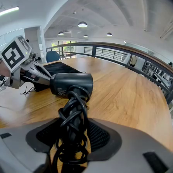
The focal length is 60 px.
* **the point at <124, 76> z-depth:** 38.8 centimeters
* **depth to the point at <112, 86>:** 26.1 centimeters
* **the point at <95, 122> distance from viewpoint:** 7.5 centimeters
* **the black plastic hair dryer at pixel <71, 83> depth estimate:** 12.4 centimeters
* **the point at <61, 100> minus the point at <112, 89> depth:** -7.8 centimeters
